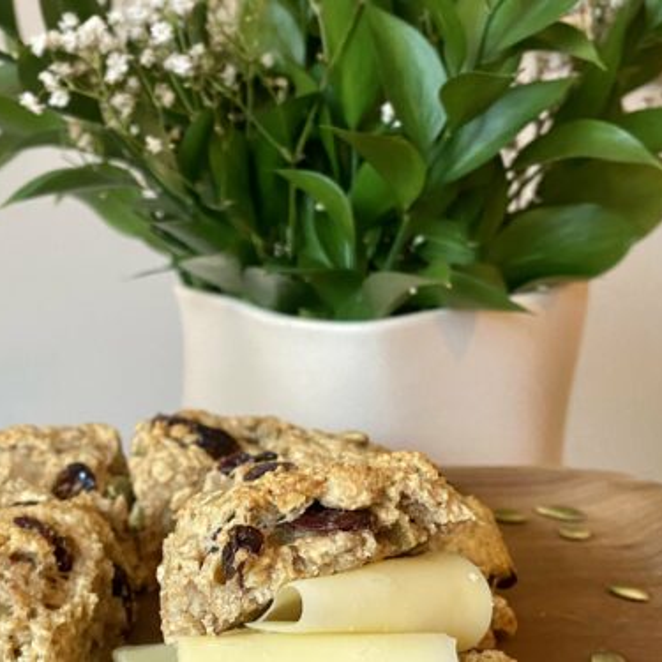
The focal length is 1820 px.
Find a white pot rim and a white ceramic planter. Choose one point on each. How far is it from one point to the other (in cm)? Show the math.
White pot rim: pixel (364, 323), depth ≈ 58.2 cm
White ceramic planter: pixel (396, 373), depth ≈ 58.8 cm
Gap in the image plane ≈ 1.9 cm
Depth gap = 58.8 - 58.2 = 0.6 cm
Straight-line distance = √(gap in the image plane² + depth gap²) = √(1.9² + 0.6²) = 2.0 cm
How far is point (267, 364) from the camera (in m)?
0.604
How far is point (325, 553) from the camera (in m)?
0.464
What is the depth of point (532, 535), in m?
0.575
